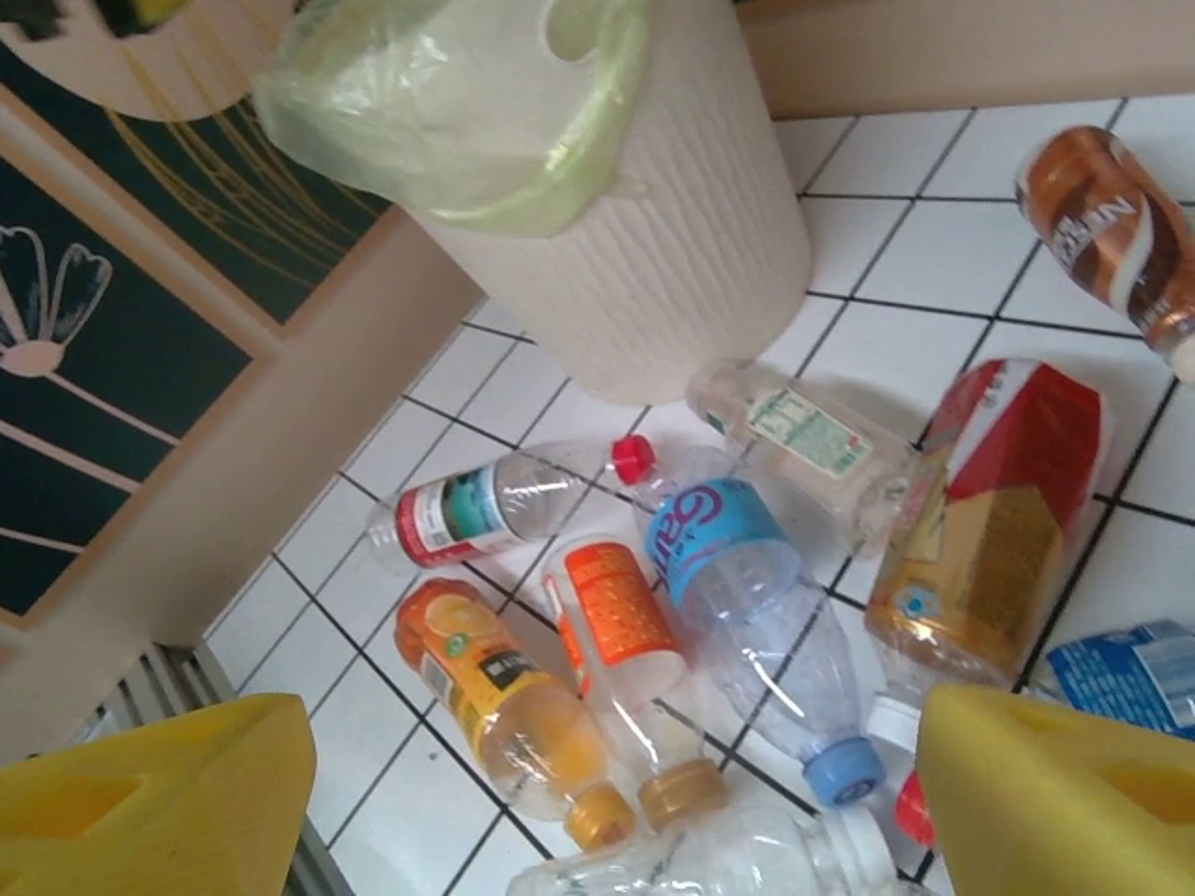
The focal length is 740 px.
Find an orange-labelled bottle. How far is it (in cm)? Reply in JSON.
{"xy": [533, 736], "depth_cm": 38.7}
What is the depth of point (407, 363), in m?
0.827
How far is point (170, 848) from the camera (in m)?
0.065
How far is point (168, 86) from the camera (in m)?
0.631
